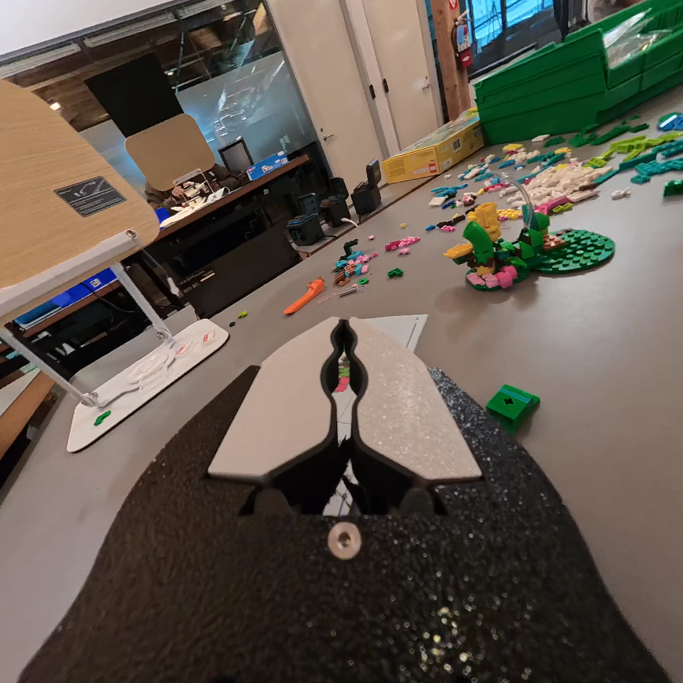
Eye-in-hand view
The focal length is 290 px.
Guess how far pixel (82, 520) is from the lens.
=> Somewhere near 9.4 inches.
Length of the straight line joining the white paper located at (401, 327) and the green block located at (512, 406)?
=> Around 5.1 inches.
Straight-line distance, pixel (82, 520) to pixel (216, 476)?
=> Straight line: 11.2 inches.
